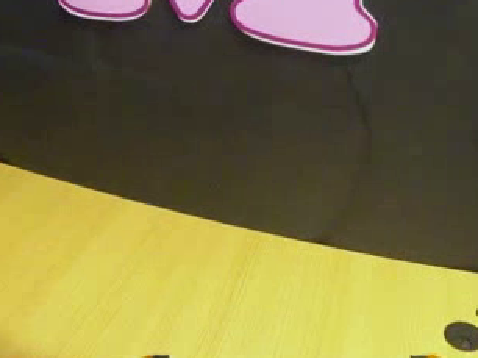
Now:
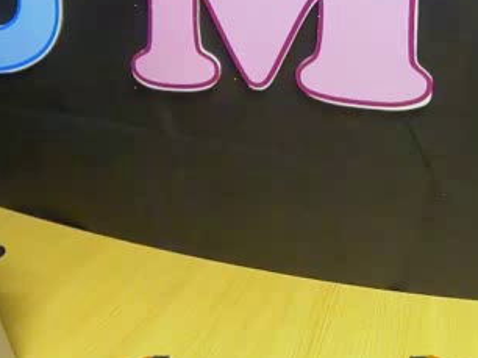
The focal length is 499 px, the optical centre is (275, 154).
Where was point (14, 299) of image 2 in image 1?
out of view
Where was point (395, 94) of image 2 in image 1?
[336, 37]
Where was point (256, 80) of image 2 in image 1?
[188, 12]
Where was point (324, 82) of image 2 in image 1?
[260, 18]
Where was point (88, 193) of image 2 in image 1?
[9, 127]
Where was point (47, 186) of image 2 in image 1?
out of view
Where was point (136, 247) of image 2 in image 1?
[57, 186]
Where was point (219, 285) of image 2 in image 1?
[138, 229]
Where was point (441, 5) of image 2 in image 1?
out of view
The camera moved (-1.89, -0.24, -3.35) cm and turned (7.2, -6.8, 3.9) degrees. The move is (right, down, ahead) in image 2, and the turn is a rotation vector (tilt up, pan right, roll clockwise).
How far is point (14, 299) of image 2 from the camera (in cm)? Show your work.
Same point in image 1: out of view, so can't triangulate
Estimated depth ≈ 63.6 cm
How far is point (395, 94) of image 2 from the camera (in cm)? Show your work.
Same point in image 1: (336, 37)
Lens distortion: too large to triangulate
Estimated depth ≈ 53.1 cm
